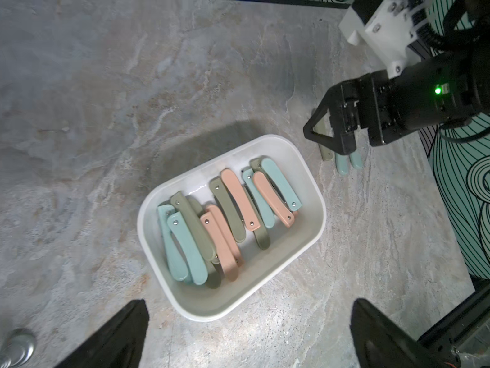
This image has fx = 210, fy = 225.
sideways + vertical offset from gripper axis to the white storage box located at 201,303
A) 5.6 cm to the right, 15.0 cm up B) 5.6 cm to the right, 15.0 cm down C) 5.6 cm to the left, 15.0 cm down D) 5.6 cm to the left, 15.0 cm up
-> C) 5.6 cm to the left, 15.0 cm down
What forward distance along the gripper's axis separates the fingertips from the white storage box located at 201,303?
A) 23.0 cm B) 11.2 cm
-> B) 11.2 cm
